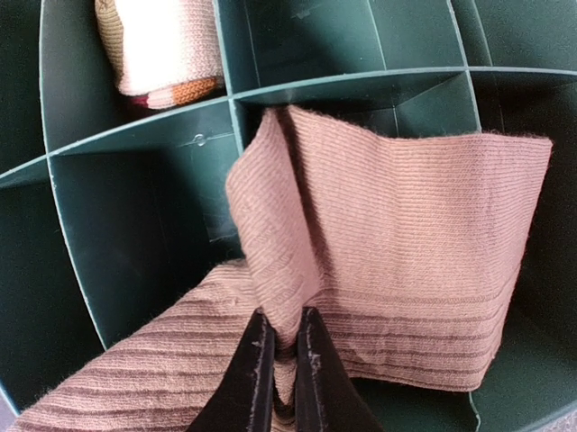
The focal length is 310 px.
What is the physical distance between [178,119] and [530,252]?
0.16 meters

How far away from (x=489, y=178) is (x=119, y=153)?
0.12 meters

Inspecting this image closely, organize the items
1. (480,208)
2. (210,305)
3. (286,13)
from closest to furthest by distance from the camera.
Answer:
(480,208), (210,305), (286,13)

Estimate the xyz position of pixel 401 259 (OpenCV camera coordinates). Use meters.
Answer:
(0.032, 0.011, 0.076)

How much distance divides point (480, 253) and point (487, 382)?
64mm

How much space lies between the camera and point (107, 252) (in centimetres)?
9.7

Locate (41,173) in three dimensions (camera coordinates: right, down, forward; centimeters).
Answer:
(-9.2, -1.7, 9.4)

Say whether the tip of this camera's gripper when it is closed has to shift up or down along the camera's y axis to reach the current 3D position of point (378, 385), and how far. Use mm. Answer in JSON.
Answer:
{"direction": "down", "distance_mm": 33}

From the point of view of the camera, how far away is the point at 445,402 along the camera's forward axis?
85 mm

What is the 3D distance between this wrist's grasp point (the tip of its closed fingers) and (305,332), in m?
0.01

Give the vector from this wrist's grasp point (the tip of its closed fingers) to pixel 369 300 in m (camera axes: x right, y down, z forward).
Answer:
(0.024, -0.007, 0.001)

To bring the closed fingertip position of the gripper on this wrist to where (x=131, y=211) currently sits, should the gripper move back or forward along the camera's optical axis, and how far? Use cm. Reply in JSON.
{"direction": "forward", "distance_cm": 3.6}

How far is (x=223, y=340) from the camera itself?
0.294 feet

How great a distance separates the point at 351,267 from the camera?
0.08 metres

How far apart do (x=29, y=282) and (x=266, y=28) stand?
161mm

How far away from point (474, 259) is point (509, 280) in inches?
0.80

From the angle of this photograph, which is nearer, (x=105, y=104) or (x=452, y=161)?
(x=452, y=161)

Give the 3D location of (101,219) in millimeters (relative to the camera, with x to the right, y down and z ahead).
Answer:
(-62, 1, 96)

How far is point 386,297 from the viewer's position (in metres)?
0.08

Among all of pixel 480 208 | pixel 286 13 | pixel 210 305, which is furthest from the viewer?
pixel 286 13

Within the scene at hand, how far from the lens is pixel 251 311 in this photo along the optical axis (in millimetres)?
96

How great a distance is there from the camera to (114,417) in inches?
2.66

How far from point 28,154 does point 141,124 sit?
0.10 meters

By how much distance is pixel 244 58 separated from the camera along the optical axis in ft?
0.30

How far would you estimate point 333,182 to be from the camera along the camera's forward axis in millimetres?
77

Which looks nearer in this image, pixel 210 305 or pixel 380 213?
pixel 380 213
